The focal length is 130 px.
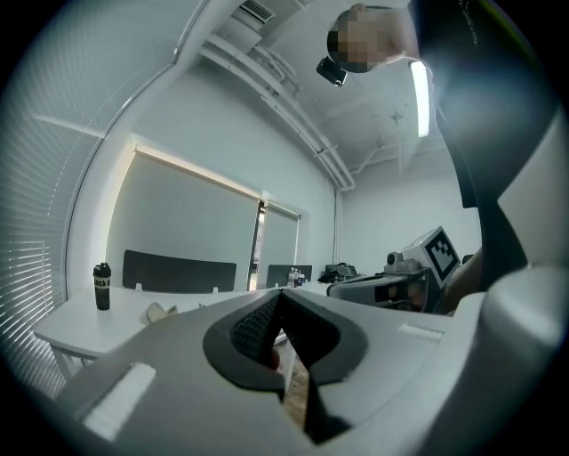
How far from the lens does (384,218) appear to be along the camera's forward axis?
2.50 metres

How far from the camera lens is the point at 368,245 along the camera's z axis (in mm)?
2569

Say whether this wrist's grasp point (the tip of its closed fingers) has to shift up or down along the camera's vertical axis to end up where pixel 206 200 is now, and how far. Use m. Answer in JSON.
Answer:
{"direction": "up", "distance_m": 0.289}

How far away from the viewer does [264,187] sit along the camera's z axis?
145.0cm

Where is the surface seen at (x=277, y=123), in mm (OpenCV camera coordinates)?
(-78, -1599, 1777)

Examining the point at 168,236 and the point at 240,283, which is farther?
the point at 240,283

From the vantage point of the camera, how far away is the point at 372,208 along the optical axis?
2.70 metres

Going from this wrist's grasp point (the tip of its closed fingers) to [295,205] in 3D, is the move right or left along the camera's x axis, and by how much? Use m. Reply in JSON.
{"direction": "right", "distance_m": 0.169}

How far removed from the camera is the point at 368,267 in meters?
2.44

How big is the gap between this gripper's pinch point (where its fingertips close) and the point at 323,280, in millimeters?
2119

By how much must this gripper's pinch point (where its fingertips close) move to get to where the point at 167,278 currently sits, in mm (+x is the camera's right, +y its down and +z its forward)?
(-769, 288, 584)

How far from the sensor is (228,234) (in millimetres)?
1242

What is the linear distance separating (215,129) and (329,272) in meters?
2.45

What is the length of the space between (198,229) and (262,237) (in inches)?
28.69

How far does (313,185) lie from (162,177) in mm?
2162

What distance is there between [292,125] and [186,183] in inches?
61.80

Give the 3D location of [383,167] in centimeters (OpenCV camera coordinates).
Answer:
(252.3, -147.6, 274.8)

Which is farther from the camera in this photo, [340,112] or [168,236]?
[340,112]

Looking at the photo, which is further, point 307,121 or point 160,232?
point 307,121

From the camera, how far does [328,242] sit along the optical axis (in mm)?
2599

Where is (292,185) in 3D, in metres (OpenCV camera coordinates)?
(0.128, -0.578, 1.840)

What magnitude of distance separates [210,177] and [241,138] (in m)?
0.56

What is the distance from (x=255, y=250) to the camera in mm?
1515

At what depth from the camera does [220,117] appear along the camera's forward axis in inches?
42.64

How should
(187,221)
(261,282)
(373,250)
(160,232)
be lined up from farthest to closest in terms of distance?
(373,250), (261,282), (187,221), (160,232)

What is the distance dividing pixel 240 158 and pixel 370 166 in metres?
3.33

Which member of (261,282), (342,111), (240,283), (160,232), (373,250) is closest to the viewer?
(160,232)
